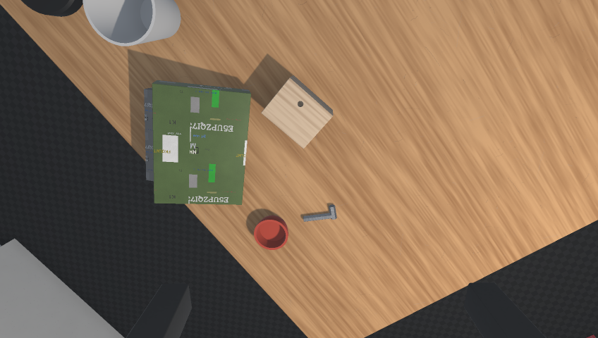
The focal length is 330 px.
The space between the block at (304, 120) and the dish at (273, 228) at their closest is 123 mm.
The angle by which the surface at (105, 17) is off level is 82°.
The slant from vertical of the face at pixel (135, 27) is 8°.
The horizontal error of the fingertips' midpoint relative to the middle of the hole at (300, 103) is 40 mm.
